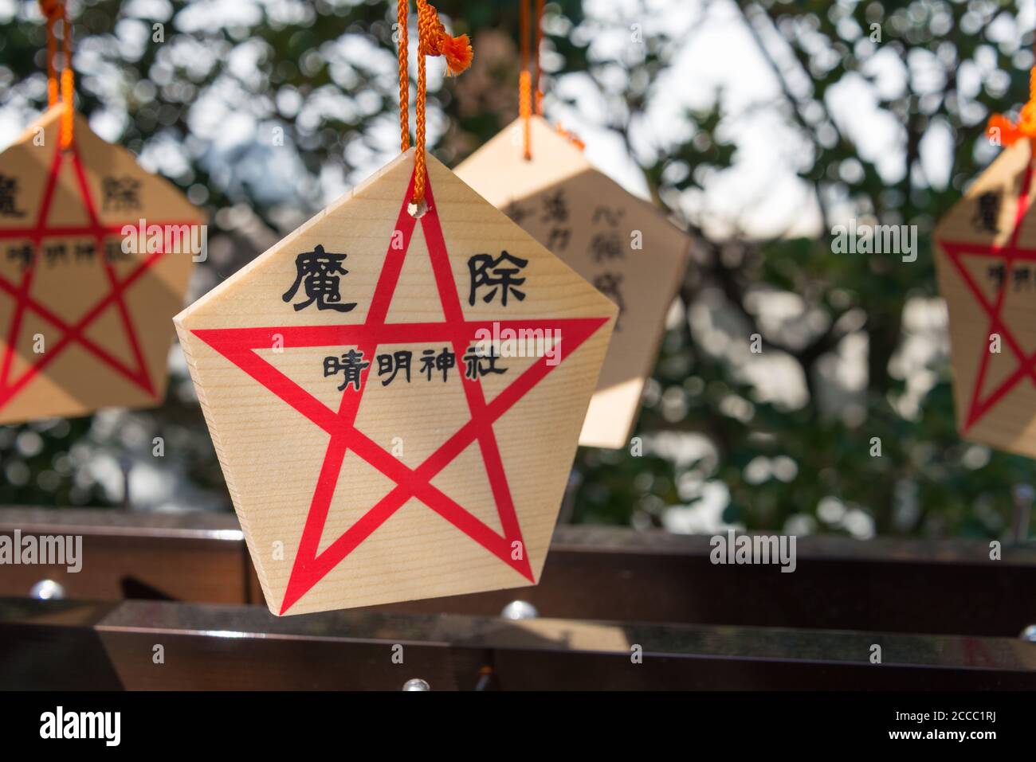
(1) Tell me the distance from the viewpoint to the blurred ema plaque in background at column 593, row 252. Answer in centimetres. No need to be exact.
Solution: Roughly 40 cm.
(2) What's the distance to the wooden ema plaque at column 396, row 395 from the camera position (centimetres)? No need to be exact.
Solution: Roughly 29 cm.
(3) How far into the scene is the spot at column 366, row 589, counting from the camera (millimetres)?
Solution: Depth: 292 mm.
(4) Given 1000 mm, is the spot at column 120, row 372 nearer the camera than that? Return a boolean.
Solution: true
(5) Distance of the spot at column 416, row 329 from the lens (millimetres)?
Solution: About 289 mm from the camera.
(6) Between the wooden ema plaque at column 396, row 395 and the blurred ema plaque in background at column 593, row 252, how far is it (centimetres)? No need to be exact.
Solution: approx 13 cm
